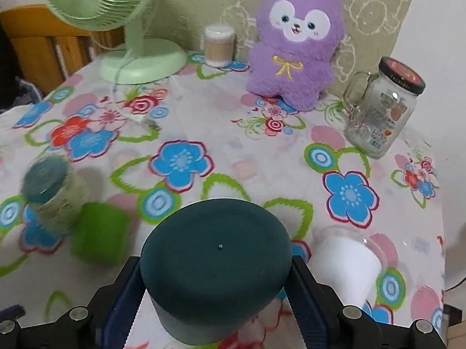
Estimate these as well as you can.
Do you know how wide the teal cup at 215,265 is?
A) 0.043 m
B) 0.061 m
B
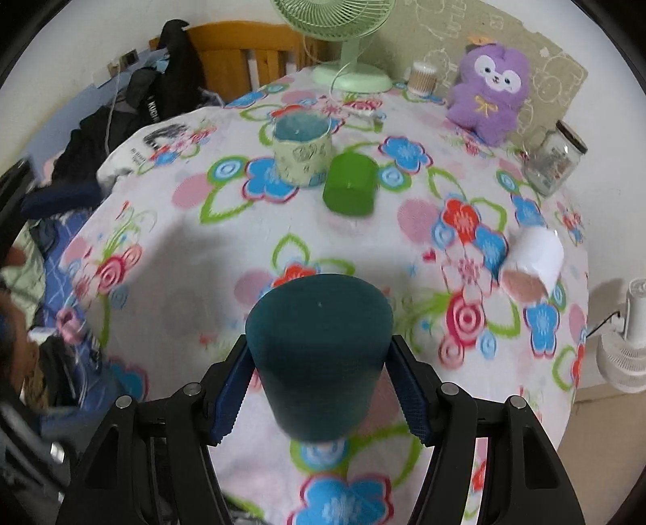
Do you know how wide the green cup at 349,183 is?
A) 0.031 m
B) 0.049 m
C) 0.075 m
B
